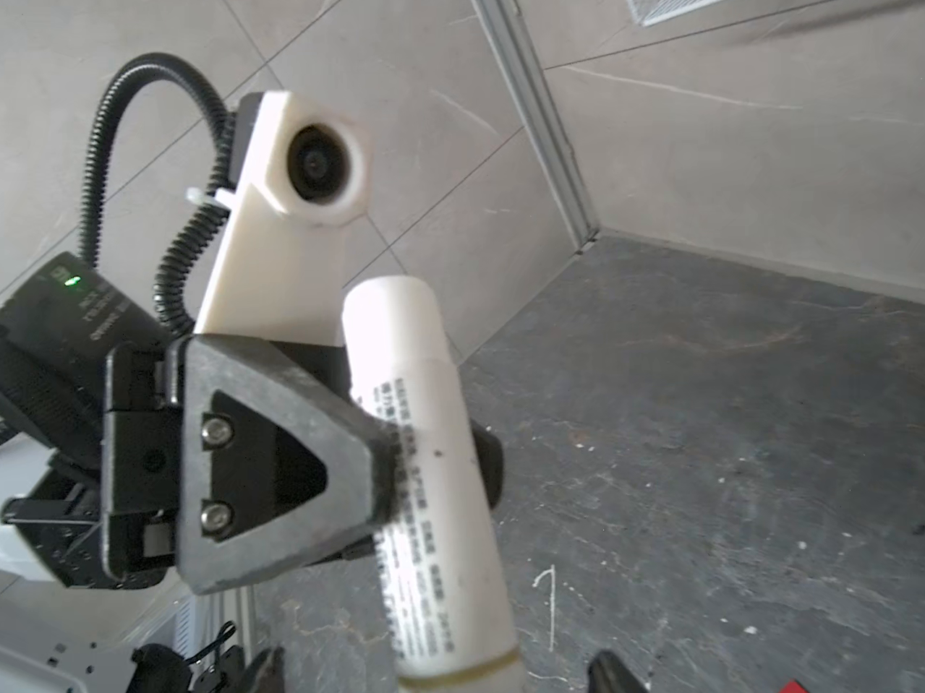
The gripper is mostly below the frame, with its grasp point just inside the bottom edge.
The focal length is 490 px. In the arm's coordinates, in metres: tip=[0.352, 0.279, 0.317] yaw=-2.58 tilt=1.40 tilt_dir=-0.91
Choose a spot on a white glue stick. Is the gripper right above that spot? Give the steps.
White glue stick: at (433, 522)
Going straight down, the gripper lands at: (431, 670)
Offset right in the image ≈ 0.012 m
Offset up in the image ≈ 0.015 m
Image right, in the arm's axes = (cos(yaw), sin(yaw)) = (cos(-2.58), sin(-2.58)) = (-0.846, -0.533)
Image up, in the arm's axes = (-sin(yaw), cos(yaw)) = (0.533, -0.846)
Move = offset right × image right + offset up × image up = 0.012 × (-0.846, -0.533) + 0.015 × (0.533, -0.846) = (-0.002, -0.019) m
New position = tip + move = (0.352, 0.279) + (-0.002, -0.019) = (0.350, 0.260) m
Distance to move = √((-0.002)² + (-0.019)²) = 0.019 m
Lined up (within 0.02 m)? 0.019 < 0.02, so yes
